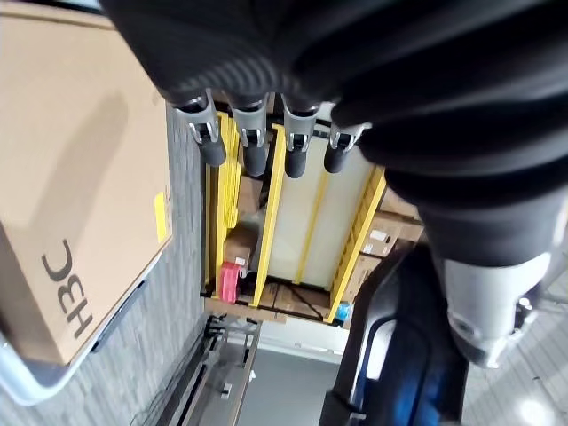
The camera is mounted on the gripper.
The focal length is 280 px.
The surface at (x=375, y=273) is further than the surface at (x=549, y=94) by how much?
198 mm
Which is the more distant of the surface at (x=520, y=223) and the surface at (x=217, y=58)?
the surface at (x=520, y=223)
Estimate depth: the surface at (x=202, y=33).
65 mm
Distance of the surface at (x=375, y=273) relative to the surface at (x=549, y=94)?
214 mm
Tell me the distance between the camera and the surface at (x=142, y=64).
84 mm
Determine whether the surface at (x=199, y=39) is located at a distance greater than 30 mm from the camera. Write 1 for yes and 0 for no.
1
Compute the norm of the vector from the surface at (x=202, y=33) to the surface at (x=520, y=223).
119 mm
